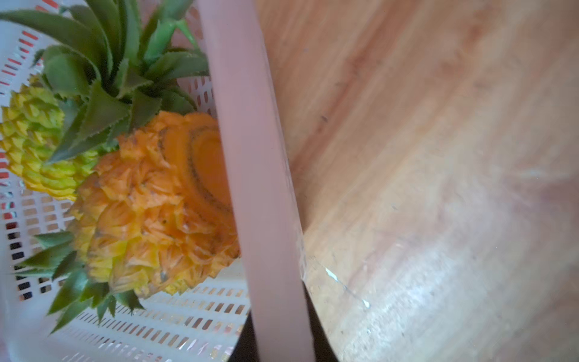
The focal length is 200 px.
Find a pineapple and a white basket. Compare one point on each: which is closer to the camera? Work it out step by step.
Pineapple: pixel (149, 236), depth: about 8.9 cm
White basket: pixel (163, 327), depth: about 14.4 cm
Compare the depths: 8.9 < 14.4
Closer to the camera: pineapple
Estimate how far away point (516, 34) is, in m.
0.119
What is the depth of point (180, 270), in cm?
9.4
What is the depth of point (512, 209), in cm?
12.6
